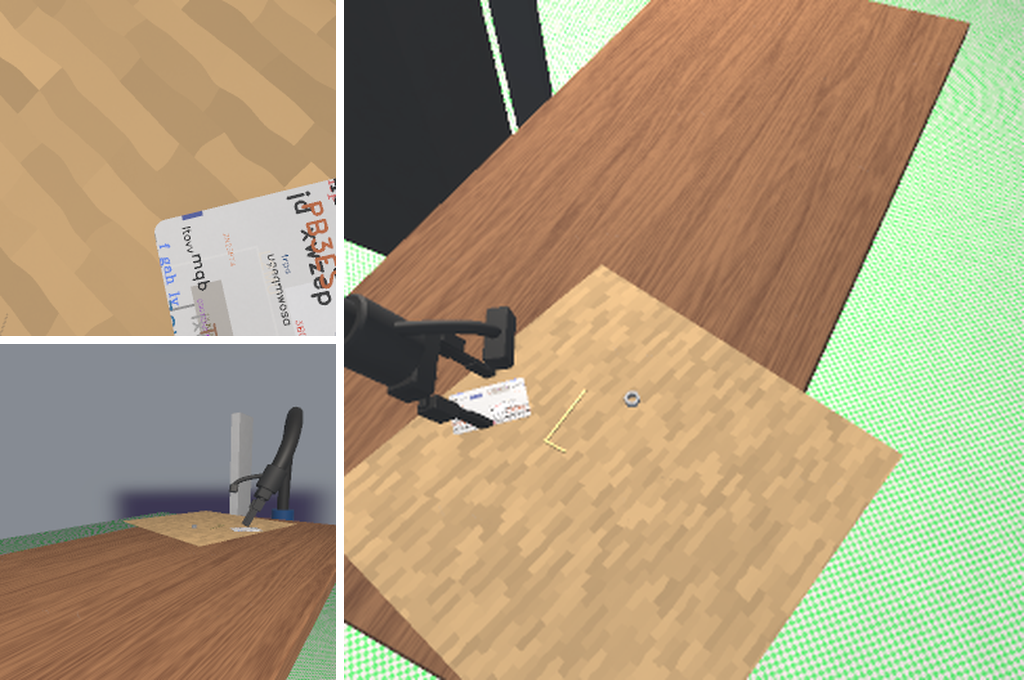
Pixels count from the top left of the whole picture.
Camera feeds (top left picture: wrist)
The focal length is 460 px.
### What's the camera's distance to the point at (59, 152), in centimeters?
12.9 cm.

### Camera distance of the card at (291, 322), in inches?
4.2 in.

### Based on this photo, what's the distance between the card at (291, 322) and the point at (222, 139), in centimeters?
4.8 cm.

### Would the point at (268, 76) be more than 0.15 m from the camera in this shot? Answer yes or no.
No.

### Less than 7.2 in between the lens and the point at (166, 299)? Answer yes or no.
Yes.

